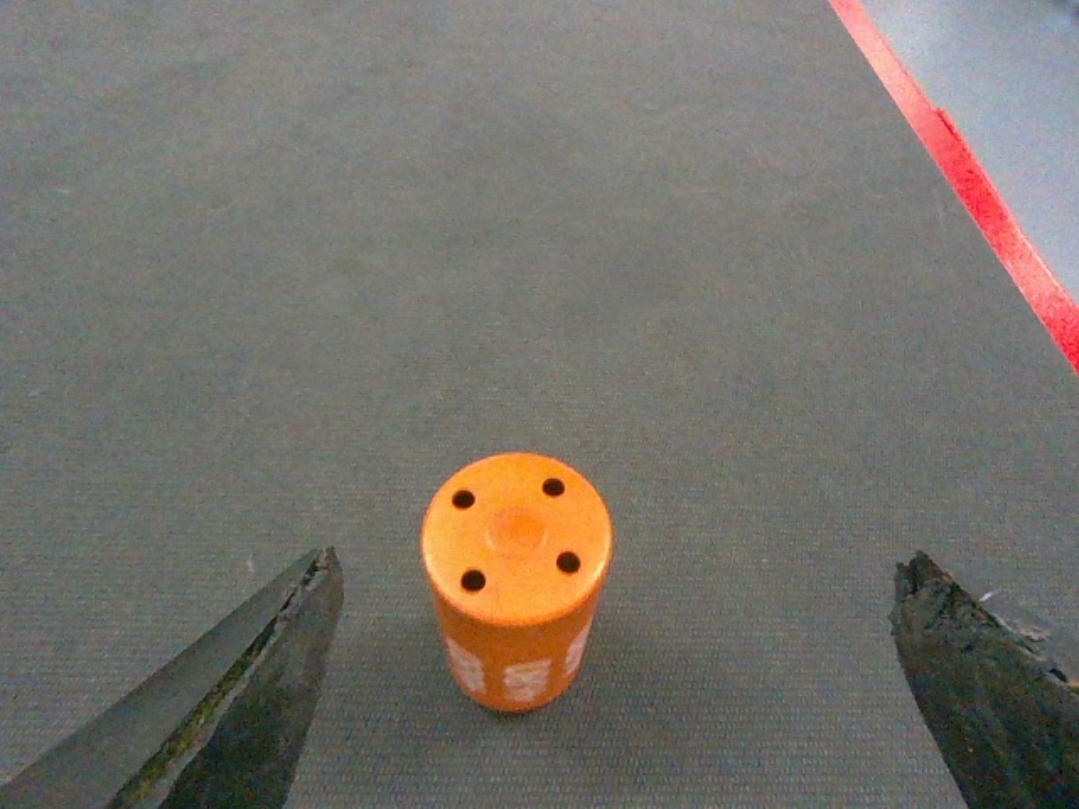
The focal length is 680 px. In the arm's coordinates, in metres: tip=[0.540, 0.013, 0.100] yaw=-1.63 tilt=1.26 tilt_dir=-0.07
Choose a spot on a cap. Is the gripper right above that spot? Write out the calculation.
Cap: at (515, 578)
Where the gripper would land: (563, 789)
Offset right in the picture ~ -0.015 m
Offset up in the picture ~ 0.022 m
Picture right, in the arm's axes = (cos(yaw), sin(yaw)) = (cos(-1.63), sin(-1.63)) = (-0.059, -0.998)
Picture up, in the arm's axes = (-sin(yaw), cos(yaw)) = (0.998, -0.059)
Move = offset right * picture right + offset up * picture up = -0.015 * (-0.059, -0.998) + 0.022 * (0.998, -0.059) = (0.023, 0.014) m
New position = tip + move = (0.540, 0.013) + (0.023, 0.014) = (0.563, 0.027) m
Length of the move = sqrt(0.023**2 + 0.014**2) = 0.027 m
Lined up (within 0.02 m)? 0.027 >= 0.02, so no
